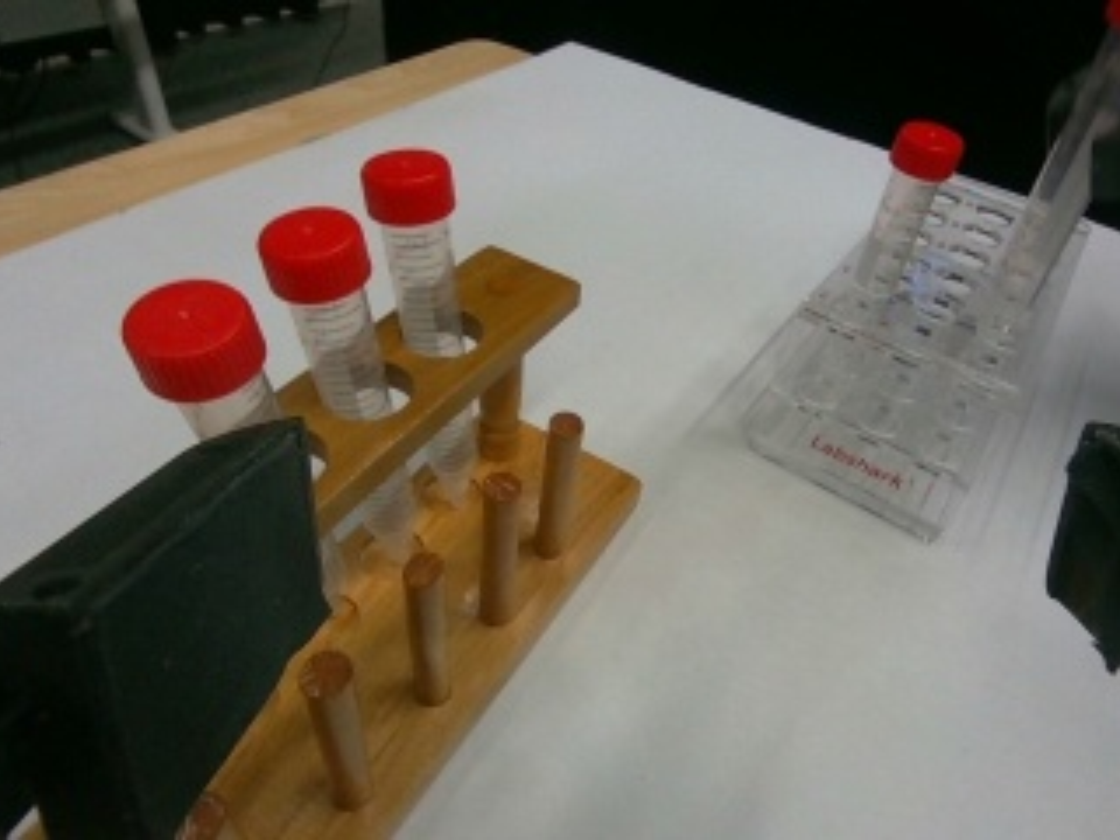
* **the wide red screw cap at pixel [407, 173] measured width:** 20 mm
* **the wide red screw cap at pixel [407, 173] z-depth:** 173 mm
